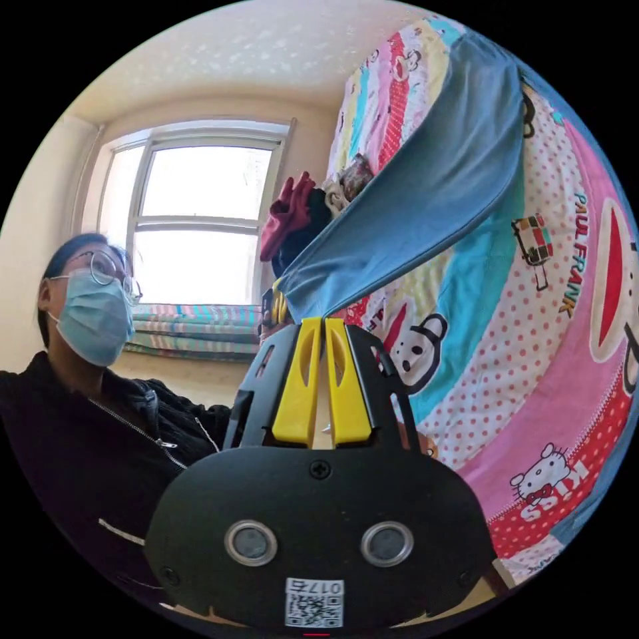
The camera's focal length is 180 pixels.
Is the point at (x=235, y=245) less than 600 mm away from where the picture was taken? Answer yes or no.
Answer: No.
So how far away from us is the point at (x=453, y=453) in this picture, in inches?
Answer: 7.4 in.
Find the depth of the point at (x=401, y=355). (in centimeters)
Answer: 34.2 cm.
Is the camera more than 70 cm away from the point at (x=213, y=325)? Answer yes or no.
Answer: Yes.
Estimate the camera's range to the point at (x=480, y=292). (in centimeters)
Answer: 20.1 cm.
